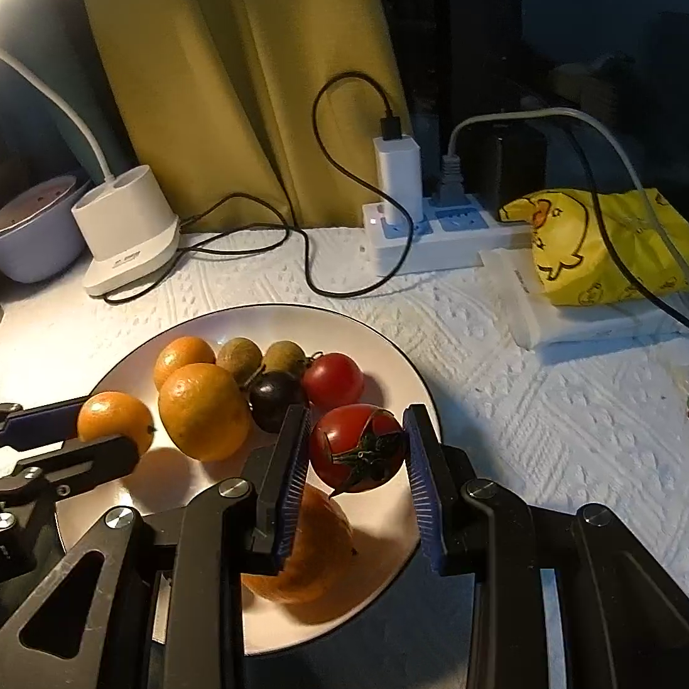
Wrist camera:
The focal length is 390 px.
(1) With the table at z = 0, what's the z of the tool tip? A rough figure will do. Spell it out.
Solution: five centimetres
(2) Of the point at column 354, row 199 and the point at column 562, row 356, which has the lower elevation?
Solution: the point at column 562, row 356
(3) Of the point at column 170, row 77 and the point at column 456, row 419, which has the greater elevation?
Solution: the point at column 170, row 77
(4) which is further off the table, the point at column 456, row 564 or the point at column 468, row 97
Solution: the point at column 468, row 97
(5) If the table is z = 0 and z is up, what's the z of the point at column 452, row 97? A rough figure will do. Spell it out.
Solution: ten centimetres
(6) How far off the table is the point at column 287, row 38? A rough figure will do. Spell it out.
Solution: seventeen centimetres
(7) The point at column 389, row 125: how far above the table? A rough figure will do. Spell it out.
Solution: nine centimetres
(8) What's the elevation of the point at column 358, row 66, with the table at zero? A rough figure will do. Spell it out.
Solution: fourteen centimetres
